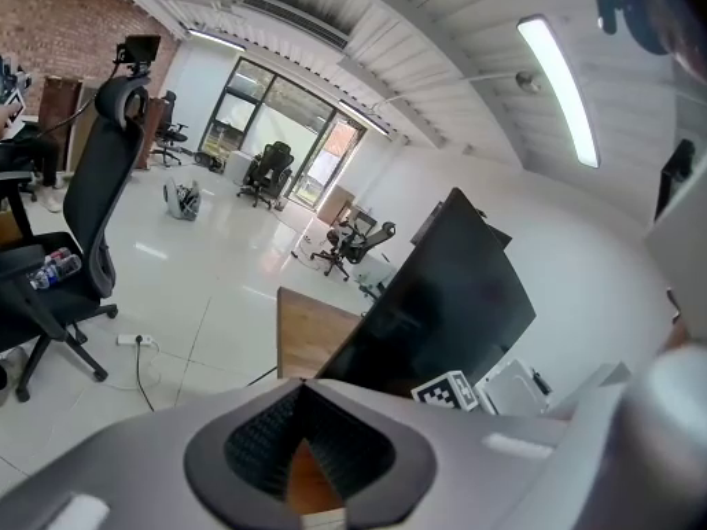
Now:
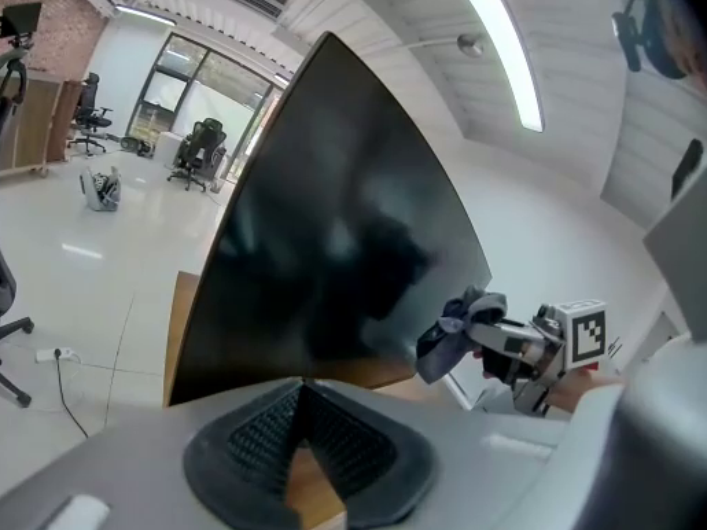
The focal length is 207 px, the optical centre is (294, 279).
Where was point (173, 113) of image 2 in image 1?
[242, 133]
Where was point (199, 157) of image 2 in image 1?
[268, 177]
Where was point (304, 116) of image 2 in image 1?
[437, 232]
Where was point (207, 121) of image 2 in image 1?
[277, 144]
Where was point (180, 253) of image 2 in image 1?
[245, 263]
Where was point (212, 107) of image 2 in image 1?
[278, 129]
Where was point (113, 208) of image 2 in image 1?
[192, 217]
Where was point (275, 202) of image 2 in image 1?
[417, 271]
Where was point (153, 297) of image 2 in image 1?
[225, 301]
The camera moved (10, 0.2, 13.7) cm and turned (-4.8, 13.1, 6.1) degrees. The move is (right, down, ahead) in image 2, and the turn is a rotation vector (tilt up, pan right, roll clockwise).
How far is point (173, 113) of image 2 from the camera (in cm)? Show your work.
In image 1: (242, 133)
Lens distortion: too large to triangulate
Depth: about 328.9 cm
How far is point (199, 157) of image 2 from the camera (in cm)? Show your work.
In image 1: (268, 177)
Lens distortion: too large to triangulate
Depth: about 265.1 cm
